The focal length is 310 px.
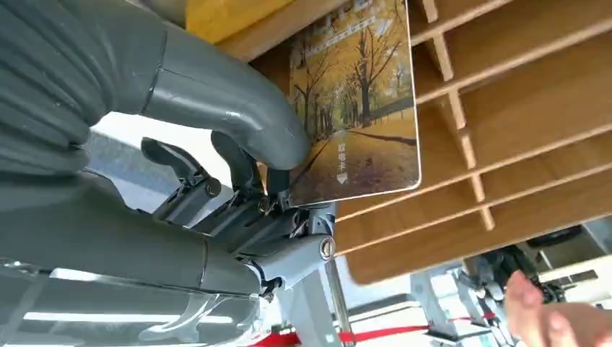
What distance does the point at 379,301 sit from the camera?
226.24 inches

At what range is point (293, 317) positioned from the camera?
4.330ft

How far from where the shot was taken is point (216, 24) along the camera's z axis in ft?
0.470

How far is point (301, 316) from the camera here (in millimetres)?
1301
